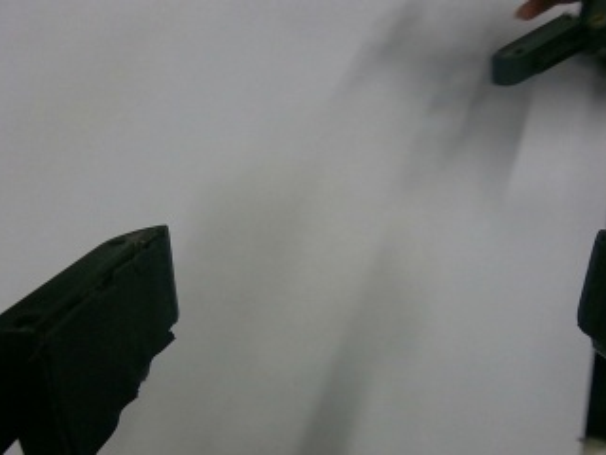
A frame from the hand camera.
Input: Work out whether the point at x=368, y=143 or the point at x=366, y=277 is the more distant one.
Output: The point at x=368, y=143
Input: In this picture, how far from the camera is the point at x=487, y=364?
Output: Roughly 20.3 centimetres
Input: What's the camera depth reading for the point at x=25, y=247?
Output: Roughly 24.3 centimetres
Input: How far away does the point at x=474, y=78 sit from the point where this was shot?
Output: Roughly 28.8 centimetres
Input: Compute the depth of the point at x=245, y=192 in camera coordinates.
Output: Roughly 25.3 centimetres
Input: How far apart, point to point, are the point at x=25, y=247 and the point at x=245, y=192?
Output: Roughly 12.5 centimetres
